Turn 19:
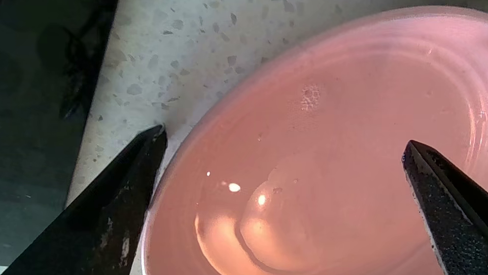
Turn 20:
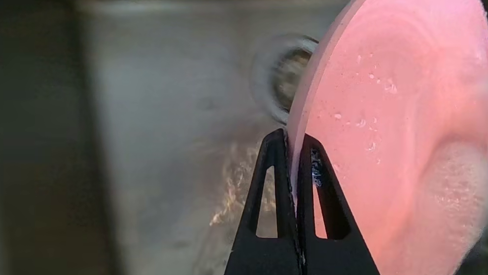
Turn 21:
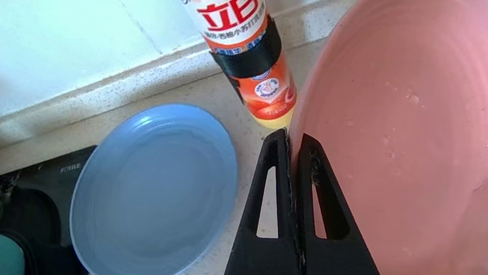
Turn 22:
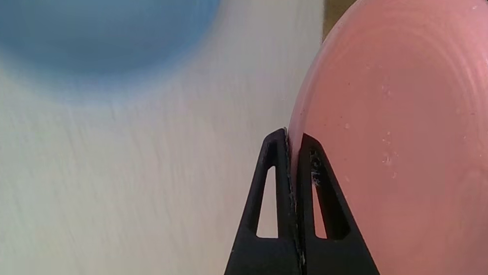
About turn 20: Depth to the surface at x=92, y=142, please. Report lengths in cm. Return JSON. {"result_cm": 30}
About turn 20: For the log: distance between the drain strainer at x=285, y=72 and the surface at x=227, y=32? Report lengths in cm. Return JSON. {"result_cm": 8}
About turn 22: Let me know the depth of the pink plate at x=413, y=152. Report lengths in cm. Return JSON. {"result_cm": 18}
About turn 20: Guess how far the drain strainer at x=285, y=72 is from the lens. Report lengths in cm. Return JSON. {"result_cm": 37}
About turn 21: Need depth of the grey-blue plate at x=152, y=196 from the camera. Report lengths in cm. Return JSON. {"result_cm": 38}
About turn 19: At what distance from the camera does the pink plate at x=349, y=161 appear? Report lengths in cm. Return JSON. {"result_cm": 16}
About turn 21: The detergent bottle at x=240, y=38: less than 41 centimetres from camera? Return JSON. {"result": true}
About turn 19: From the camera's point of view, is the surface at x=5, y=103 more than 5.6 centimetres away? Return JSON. {"result": true}
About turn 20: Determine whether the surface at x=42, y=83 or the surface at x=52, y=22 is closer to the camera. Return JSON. {"result": "surface at x=42, y=83"}
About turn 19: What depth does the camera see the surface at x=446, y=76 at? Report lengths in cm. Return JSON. {"result_cm": 15}
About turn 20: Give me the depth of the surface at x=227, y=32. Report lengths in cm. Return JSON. {"result_cm": 36}
